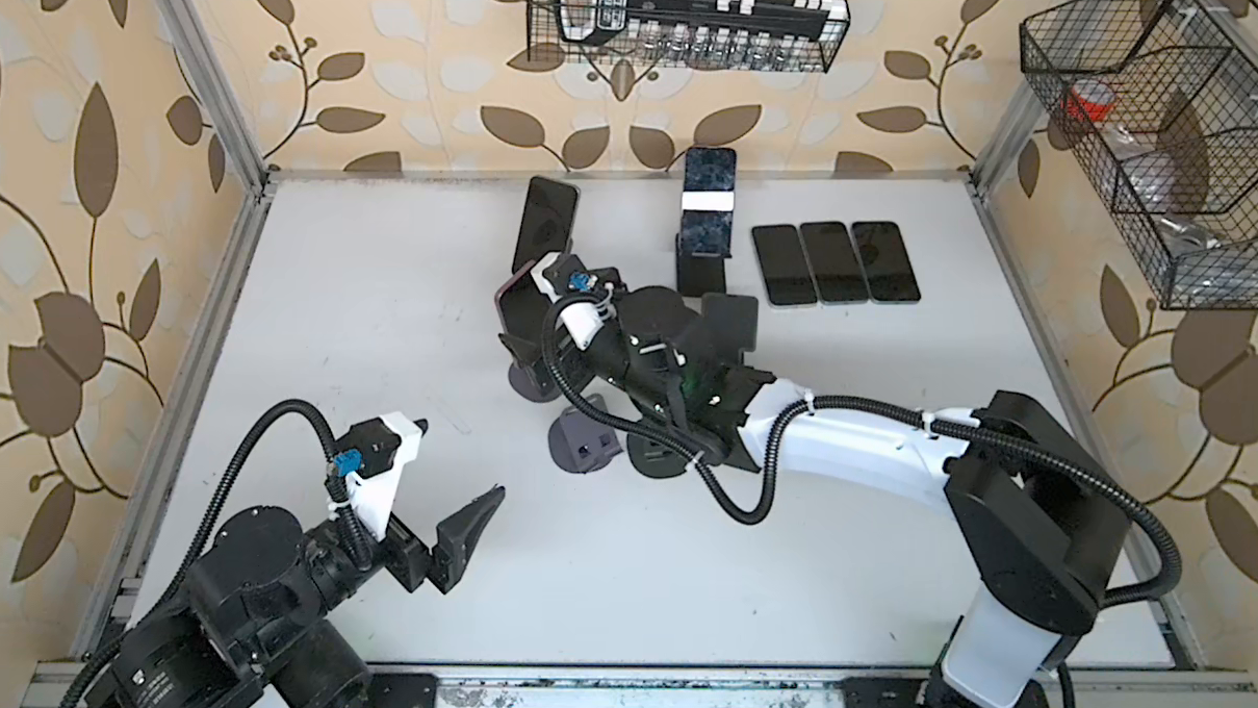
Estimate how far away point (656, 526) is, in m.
0.90
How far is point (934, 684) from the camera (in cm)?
65.6
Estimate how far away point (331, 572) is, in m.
0.56
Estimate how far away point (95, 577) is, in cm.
88.7
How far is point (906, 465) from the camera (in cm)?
50.9
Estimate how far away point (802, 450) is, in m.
0.59
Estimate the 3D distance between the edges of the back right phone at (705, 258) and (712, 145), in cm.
15.4
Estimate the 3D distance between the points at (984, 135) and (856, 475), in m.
0.85
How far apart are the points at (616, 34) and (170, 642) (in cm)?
72.0
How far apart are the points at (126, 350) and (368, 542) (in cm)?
55.1
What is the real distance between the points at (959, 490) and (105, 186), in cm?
93.0
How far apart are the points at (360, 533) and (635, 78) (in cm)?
76.8
